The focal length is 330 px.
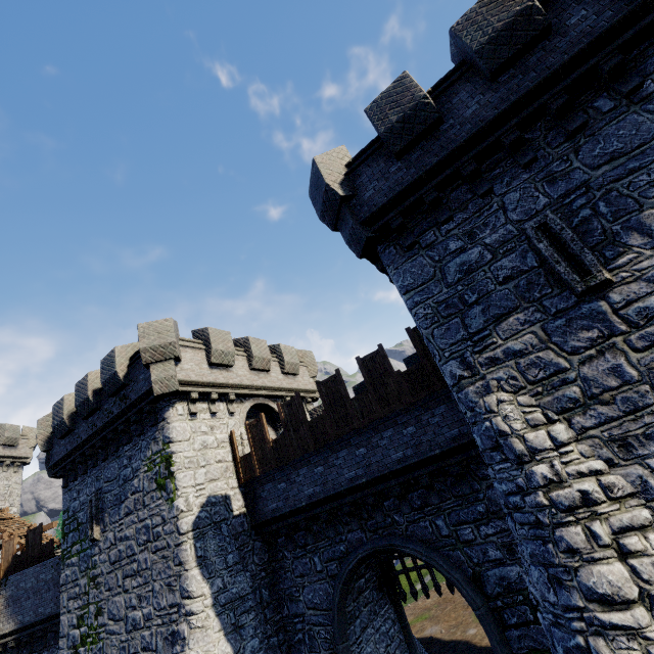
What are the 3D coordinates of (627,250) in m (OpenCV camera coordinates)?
(5.52, -1.40, 6.00)

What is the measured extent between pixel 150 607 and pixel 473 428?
12565mm

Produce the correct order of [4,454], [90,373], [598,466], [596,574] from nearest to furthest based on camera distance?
[596,574], [598,466], [90,373], [4,454]

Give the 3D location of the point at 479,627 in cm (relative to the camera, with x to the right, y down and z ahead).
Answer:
(809, 1593, 1731)

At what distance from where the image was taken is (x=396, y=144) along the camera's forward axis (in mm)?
8344

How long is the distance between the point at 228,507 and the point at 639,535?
39.6 ft

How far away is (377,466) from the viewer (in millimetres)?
10641

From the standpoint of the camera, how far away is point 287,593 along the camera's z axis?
12070 mm

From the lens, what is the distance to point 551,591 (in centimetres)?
548

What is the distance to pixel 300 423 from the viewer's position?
12375mm

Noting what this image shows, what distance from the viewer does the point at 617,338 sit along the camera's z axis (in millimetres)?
5832

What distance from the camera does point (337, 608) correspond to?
35.1 feet

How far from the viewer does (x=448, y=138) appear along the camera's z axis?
7941 millimetres

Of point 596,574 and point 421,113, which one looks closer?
point 596,574

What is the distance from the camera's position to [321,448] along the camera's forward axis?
1195cm

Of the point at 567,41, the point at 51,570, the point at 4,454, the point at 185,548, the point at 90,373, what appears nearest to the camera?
the point at 567,41

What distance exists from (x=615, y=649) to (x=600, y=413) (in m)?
3.37

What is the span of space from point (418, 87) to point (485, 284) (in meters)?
5.21

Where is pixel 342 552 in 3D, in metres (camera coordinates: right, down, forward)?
(0.54, 7.73, 11.22)

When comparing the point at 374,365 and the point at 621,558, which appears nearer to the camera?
the point at 621,558

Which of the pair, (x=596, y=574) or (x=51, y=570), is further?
(x=51, y=570)

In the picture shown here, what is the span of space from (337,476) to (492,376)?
22.6 ft

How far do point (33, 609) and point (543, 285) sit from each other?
27.3 m
